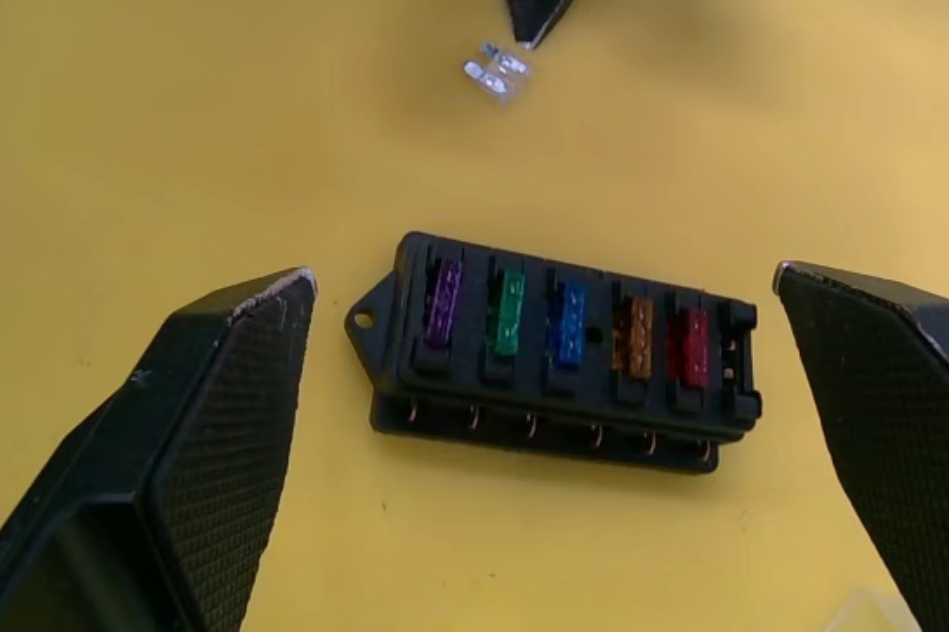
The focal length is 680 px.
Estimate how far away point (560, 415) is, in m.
0.170
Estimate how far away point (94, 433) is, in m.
0.061
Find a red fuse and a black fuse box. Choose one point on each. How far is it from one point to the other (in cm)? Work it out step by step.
Red fuse: at (692, 318), depth ≈ 18.4 cm
Black fuse box: at (484, 344), depth ≈ 16.8 cm
Difference in the image plane ≈ 5.7 cm
Depth difference = 18.4 − 16.8 = 1.6 cm
Distance = √(difference in the image plane² + depth difference²) = √(5.7² + 1.6²) = 5.9 cm
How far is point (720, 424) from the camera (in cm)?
17.7
